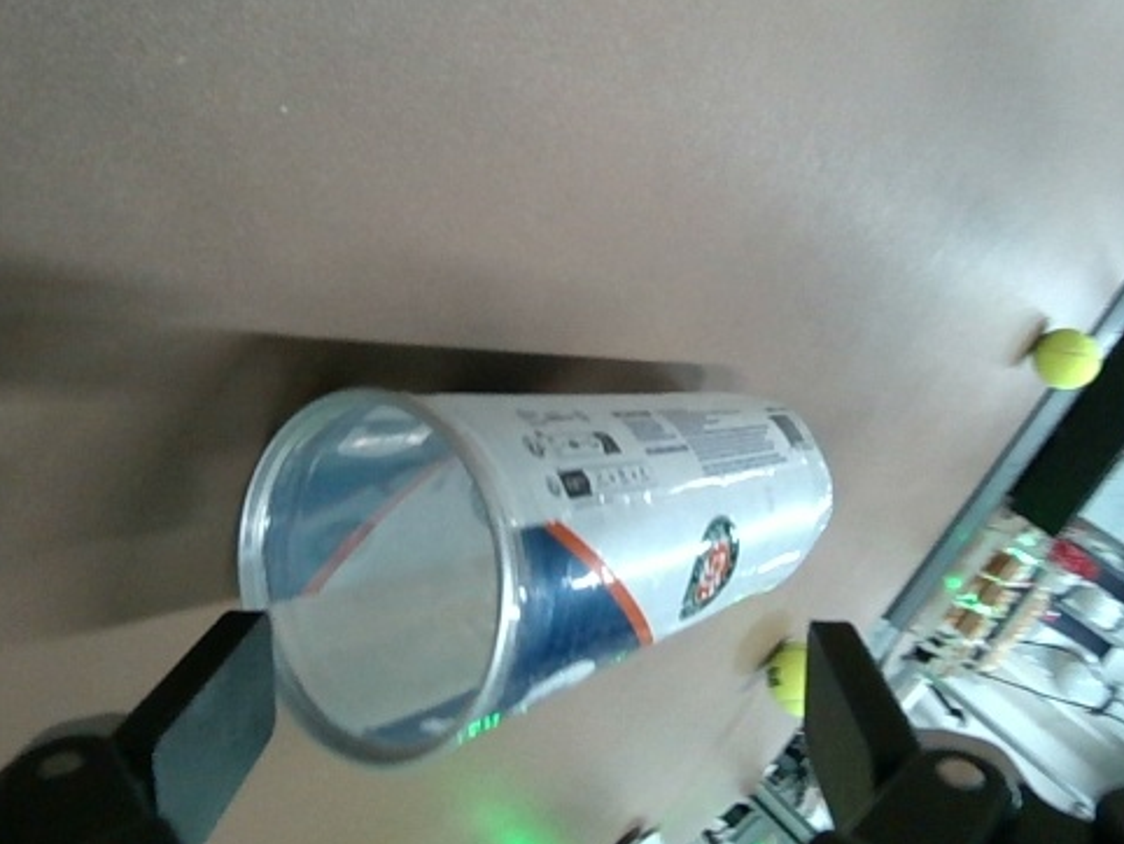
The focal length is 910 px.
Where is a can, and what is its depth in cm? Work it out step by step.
Pixel: (453, 556)
Edges: (461, 394), (598, 667)
Apparent span = √((598 - 461)² + (667 - 394)²) = 305 px
Actual span ≈ 7.0 cm
Distance from the camera = focal length × actual span / apparent span = 910 × 7.0 / 305 = 20.9 cm
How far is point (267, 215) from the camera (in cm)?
16.6
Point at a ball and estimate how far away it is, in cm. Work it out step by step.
Pixel: (1069, 357)
Edges: (1068, 329), (1068, 390)
Apparent span = 390 - 329 = 61 px
Actual span ≈ 6.5 cm
Distance from the camera = focal length × actual span / apparent span = 910 × 6.5 / 61 = 97.0 cm
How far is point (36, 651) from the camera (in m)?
0.184
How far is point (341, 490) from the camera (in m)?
0.206
